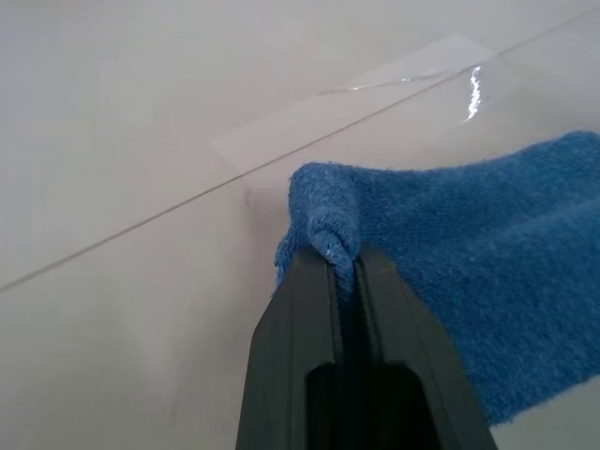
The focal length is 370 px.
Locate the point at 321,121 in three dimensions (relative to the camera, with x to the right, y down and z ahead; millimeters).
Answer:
(10, -49, 171)

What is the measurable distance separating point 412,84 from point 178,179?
0.13 meters

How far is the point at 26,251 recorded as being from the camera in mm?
125

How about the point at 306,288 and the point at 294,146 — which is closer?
the point at 306,288

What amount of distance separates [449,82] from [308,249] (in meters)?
0.15

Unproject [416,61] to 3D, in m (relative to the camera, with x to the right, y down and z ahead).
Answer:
(0.065, -0.093, 0.205)

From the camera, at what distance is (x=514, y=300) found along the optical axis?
0.311 ft

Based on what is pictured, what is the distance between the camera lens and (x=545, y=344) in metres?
0.09

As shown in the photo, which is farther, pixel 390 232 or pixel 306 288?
pixel 390 232

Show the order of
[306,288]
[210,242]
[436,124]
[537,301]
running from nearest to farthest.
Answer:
1. [306,288]
2. [537,301]
3. [210,242]
4. [436,124]

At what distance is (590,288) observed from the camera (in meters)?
0.10

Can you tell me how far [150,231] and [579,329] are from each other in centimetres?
13.2

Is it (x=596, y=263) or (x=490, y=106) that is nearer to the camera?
(x=596, y=263)

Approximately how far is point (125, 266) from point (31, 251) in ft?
0.11

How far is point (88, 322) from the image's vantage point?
0.362 feet

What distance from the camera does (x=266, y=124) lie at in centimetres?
17.0

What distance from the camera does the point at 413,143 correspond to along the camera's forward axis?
0.16 m

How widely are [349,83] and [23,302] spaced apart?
0.549 feet

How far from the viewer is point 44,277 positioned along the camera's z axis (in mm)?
119

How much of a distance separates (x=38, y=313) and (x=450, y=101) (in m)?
0.19

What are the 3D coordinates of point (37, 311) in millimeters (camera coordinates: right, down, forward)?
(-81, 26, 112)

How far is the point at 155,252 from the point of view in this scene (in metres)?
0.12

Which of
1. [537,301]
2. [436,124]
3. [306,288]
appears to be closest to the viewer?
[306,288]
